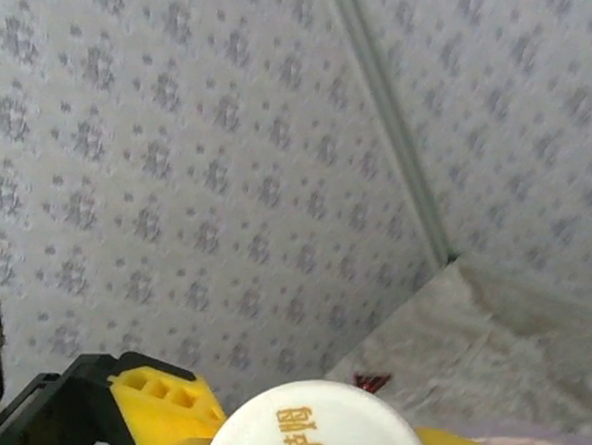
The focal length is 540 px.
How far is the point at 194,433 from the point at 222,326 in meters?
0.583

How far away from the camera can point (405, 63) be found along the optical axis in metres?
0.803

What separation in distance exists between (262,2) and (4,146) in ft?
1.234

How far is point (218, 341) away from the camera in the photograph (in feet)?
2.667

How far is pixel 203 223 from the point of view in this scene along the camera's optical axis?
0.765 meters

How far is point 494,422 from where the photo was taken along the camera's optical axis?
2.161 ft

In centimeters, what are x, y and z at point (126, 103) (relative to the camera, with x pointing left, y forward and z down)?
(21.0, 68.4, -14.7)

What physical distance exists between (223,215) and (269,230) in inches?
3.12

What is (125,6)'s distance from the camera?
0.663 meters

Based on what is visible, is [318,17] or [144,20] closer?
[144,20]

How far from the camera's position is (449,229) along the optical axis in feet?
3.180

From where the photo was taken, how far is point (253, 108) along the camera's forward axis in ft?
2.529

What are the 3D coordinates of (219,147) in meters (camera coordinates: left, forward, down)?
(0.105, 0.757, -0.102)

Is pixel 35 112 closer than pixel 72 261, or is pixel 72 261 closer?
pixel 35 112

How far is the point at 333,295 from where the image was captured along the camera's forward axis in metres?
0.911

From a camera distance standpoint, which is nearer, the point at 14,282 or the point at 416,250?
the point at 14,282

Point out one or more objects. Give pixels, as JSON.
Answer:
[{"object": "small red triangle", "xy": [372, 380]}]

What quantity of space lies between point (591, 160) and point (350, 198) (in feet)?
1.189
